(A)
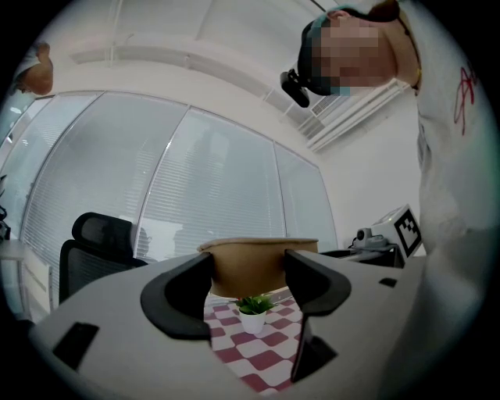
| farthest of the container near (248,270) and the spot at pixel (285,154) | the spot at pixel (285,154) |
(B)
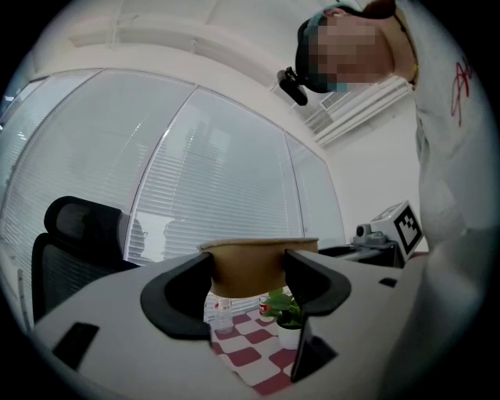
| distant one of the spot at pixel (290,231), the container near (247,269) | the spot at pixel (290,231) |
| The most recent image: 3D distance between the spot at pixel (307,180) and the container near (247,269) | 1.26 m |
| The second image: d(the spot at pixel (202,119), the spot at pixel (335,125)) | 1.90 m |
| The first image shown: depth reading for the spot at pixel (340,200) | 1.55 m |
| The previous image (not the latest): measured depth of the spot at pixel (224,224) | 0.74 m |
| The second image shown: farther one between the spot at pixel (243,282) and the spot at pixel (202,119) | the spot at pixel (202,119) |
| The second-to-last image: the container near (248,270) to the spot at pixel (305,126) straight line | 2.58 m |
